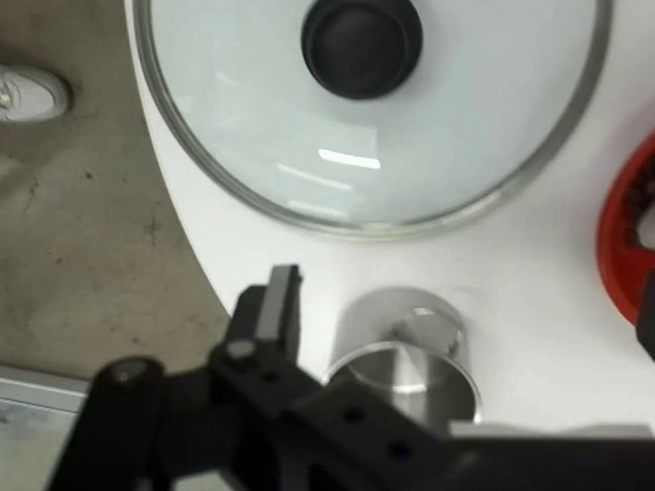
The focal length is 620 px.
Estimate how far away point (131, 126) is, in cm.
120.4
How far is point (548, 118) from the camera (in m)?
0.347
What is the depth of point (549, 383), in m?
0.440
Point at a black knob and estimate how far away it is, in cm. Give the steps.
Location: (362, 22)
Edge pixels: (301, 39), (422, 39)
Apparent size = 422 - 301 = 121 px
Real size ≈ 5.9 cm
Distance from the camera = focal length × real size / apparent size = 620 × 5.9 / 121 = 30.2 cm
